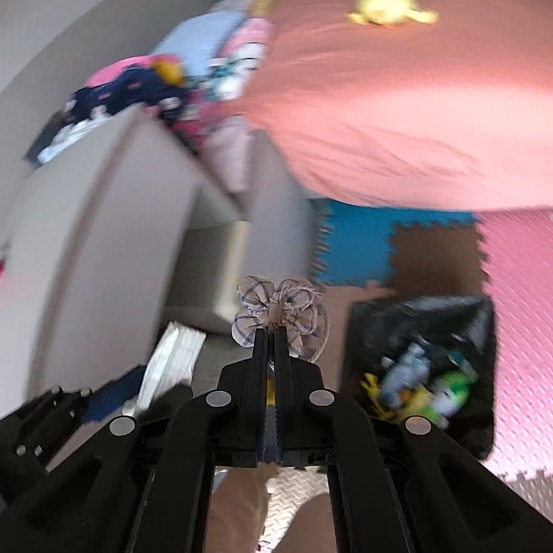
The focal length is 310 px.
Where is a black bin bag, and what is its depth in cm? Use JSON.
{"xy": [422, 365], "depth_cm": 68.5}
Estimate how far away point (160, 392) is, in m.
0.15
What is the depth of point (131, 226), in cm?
37.7
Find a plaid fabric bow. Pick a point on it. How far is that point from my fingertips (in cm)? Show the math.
Where the fingertips would meet: pixel (273, 346), depth ≈ 12.9 cm
Plaid fabric bow: pixel (280, 319), depth ≈ 12.9 cm
Forward = object depth − fingertip depth = 12.9 − 12.9 = 0.0 cm
Right of the fingertips ≈ 0.3 cm
Down from the fingertips ≈ -1.2 cm
Total distance = √(forward² + right² + down²) = √(0.0² + 0.3² + (-1.2)²) = 1.2 cm
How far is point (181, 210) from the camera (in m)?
0.47
